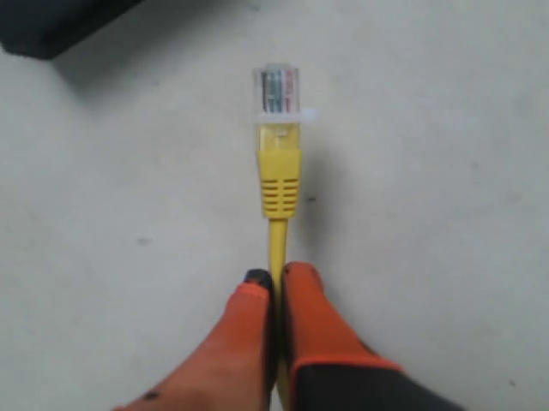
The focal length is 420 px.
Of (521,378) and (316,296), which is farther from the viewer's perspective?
(521,378)

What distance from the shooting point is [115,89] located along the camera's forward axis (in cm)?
14.7

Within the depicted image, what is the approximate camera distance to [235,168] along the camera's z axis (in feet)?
0.494

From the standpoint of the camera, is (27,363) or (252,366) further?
(27,363)

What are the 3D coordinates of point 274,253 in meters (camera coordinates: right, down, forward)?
(0.000, 0.018, 0.114)

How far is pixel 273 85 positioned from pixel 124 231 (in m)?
0.085

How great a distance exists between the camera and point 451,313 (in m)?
0.161

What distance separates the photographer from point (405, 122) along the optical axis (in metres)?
0.150

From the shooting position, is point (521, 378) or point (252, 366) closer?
point (252, 366)

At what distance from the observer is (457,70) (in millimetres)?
148

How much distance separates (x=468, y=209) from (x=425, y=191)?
0.057 feet

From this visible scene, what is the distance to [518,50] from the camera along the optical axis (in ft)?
0.482

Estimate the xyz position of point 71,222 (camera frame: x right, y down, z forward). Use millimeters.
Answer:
(-73, 12, 155)

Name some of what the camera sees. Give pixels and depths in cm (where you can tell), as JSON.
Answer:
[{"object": "yellow ethernet cable", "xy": [279, 183]}, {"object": "clear plug", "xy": [276, 88]}, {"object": "box", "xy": [51, 20], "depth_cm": 13.1}]

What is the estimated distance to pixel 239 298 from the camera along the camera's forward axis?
0.322ft

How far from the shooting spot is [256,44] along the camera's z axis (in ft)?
0.473

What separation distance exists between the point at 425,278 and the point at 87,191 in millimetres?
128

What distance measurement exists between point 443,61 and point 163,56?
0.096 meters
